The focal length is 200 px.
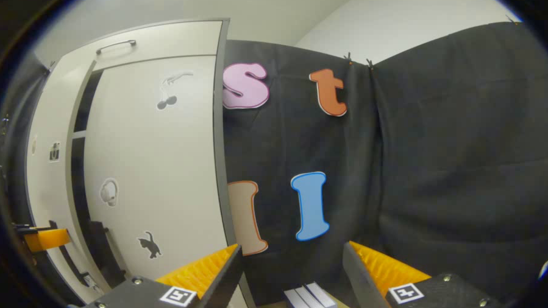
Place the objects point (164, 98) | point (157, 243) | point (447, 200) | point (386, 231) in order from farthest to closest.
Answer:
point (386, 231)
point (447, 200)
point (164, 98)
point (157, 243)

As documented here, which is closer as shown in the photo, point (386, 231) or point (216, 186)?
point (216, 186)

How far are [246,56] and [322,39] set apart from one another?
1.302m

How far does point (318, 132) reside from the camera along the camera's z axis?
72.4 cm

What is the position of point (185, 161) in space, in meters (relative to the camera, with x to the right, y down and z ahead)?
(-0.137, 0.011, 0.276)

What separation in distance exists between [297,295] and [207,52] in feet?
2.306

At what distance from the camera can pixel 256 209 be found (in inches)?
24.47

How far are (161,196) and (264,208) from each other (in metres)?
0.425

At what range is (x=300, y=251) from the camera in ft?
2.122

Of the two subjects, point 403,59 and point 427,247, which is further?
point 403,59

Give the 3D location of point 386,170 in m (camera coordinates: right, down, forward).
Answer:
(0.511, 0.078, 0.764)

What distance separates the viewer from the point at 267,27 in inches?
66.91

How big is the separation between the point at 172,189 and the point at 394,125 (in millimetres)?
888

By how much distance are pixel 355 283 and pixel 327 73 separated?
88.9cm

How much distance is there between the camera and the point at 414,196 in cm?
62.0

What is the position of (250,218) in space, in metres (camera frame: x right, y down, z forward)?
(-0.081, 0.246, 0.610)

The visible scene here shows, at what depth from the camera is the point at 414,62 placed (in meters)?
0.650

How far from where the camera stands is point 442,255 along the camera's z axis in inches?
17.10

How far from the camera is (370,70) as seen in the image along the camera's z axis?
89.8 cm

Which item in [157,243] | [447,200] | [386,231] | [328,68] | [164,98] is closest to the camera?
[157,243]

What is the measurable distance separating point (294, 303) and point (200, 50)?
705 millimetres

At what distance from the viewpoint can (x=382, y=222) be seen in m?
0.732

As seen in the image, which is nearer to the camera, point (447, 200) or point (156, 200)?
point (156, 200)
